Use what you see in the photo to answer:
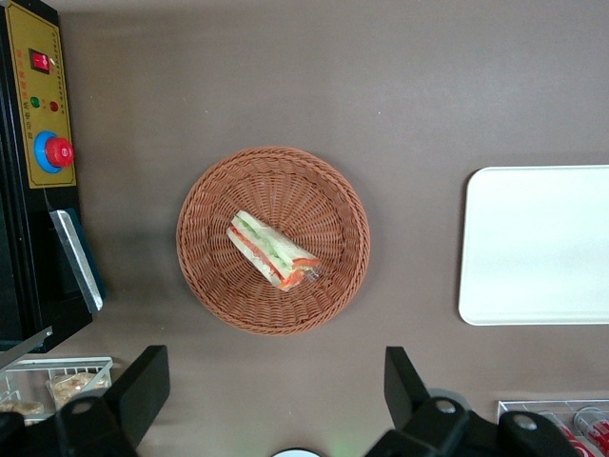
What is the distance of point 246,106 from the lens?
22.33 inches

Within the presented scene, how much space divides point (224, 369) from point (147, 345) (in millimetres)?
143

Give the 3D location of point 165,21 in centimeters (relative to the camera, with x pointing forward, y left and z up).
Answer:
(54.5, 21.1, 31.5)

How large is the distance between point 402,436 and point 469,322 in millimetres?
610

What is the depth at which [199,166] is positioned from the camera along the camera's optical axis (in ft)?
1.93

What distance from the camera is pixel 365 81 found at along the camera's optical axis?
0.56 metres

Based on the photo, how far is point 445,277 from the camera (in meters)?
0.62

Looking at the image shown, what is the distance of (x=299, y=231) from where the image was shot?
59.1cm

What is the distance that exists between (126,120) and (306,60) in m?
0.30

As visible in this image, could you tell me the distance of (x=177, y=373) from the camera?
66.9 centimetres

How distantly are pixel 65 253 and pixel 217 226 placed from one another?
222mm

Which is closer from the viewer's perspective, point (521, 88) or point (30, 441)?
point (30, 441)

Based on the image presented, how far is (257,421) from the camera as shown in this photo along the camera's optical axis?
686mm

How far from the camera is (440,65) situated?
0.55 m

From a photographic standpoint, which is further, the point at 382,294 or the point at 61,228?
the point at 382,294

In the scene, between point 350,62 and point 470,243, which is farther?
point 470,243

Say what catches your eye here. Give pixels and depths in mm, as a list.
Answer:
- tray (537, 245): 599 mm
- basket (209, 276): 596 mm
- sandwich (272, 250): 513 mm

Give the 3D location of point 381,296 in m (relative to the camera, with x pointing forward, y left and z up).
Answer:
(0.628, -0.126, -0.107)
